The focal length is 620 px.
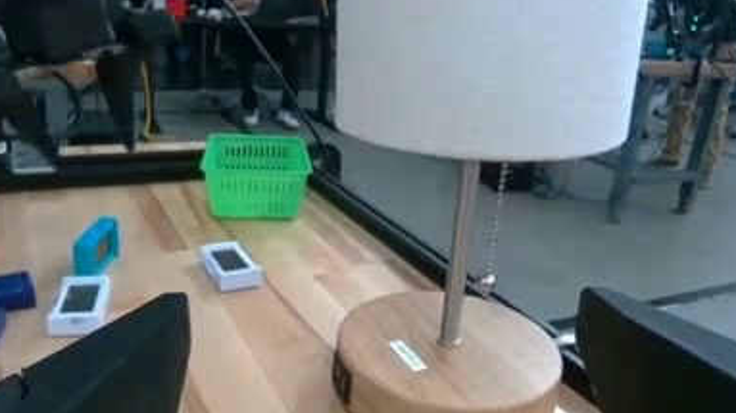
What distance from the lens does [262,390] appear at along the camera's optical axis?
1.259 feet

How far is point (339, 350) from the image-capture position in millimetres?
382

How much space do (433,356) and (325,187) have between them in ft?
1.30

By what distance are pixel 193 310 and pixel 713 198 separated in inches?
161.27

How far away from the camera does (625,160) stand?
333.0 centimetres

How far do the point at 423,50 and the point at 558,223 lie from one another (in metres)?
3.17

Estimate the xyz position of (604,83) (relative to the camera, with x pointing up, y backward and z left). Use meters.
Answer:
(0.055, -0.286, -0.106)

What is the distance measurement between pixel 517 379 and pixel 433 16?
21.0 cm

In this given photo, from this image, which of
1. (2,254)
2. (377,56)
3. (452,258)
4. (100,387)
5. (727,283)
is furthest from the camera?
(727,283)

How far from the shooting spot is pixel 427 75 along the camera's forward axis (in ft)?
0.91

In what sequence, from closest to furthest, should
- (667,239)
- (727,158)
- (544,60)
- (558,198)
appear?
(544,60)
(667,239)
(558,198)
(727,158)

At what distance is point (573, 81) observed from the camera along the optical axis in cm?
27.6

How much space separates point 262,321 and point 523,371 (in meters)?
0.19

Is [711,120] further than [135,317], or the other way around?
[711,120]

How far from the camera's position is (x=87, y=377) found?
0.236 feet

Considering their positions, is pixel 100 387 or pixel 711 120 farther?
pixel 711 120

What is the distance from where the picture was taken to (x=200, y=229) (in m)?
0.61

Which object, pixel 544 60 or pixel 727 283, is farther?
pixel 727 283

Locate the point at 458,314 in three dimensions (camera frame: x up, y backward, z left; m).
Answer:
(-0.067, -0.389, -0.055)

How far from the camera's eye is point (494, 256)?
281.1cm

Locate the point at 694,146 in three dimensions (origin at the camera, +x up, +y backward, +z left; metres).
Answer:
(0.321, -3.465, -1.764)

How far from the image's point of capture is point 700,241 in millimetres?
3204

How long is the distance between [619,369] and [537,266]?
2.77 metres
